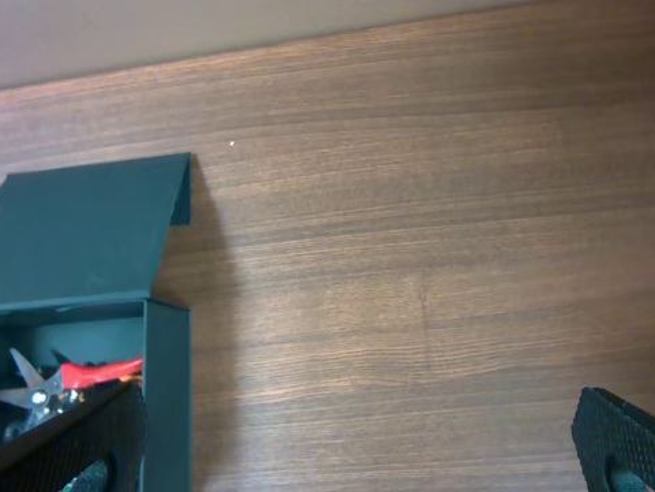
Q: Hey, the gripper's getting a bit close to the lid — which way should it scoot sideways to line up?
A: left
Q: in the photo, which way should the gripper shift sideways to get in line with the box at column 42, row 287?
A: left
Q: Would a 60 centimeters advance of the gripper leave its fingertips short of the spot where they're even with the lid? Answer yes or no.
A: no
